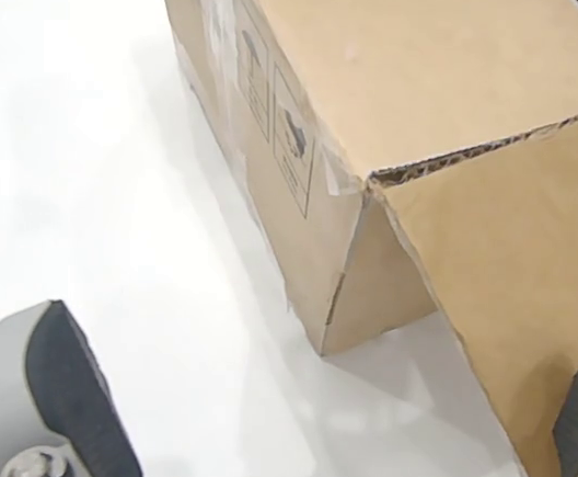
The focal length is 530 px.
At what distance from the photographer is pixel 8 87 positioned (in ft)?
1.20

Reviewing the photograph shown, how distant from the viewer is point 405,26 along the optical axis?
0.18 meters

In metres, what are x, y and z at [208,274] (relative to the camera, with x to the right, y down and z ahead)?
(-0.046, 0.021, 0.306)

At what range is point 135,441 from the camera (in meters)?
0.26

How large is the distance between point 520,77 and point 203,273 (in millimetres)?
195

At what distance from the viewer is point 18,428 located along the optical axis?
0.08 m

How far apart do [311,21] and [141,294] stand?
0.596 ft

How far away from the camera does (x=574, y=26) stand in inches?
7.58

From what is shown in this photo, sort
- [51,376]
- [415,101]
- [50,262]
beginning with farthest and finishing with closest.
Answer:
[50,262], [415,101], [51,376]

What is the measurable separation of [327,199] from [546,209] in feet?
0.21

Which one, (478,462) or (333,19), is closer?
(333,19)

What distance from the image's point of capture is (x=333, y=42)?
17.3 cm

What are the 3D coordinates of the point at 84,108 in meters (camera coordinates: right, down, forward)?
(-0.132, -0.084, 0.361)

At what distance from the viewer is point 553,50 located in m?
0.18

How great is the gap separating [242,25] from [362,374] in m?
0.18

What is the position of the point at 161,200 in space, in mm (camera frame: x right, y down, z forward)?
(-77, -23, 329)

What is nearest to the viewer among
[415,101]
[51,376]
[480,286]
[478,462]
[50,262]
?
[51,376]

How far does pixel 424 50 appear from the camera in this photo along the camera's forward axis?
0.18 m

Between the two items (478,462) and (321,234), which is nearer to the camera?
(321,234)

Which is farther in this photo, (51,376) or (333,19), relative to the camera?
(333,19)

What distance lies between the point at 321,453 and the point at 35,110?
0.922ft

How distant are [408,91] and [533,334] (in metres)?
0.08

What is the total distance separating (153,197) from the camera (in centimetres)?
32.9
